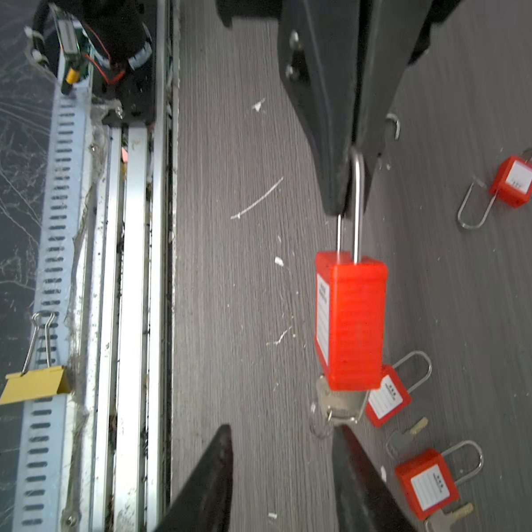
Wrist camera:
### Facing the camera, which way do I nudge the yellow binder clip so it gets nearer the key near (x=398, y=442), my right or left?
left

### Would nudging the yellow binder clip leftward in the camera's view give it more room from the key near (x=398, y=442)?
yes

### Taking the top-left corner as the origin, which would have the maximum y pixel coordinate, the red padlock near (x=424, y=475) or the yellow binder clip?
the red padlock

